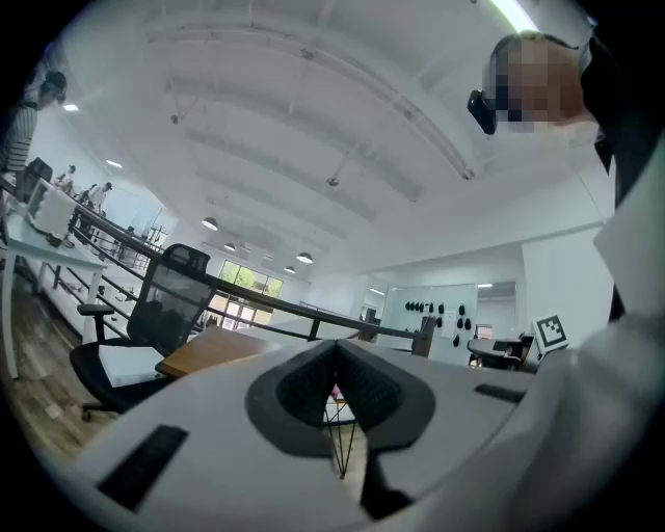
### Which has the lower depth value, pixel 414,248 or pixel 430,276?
Pixel 414,248

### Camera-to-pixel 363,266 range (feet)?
About 12.7 feet

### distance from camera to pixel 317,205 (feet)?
About 13.8 feet

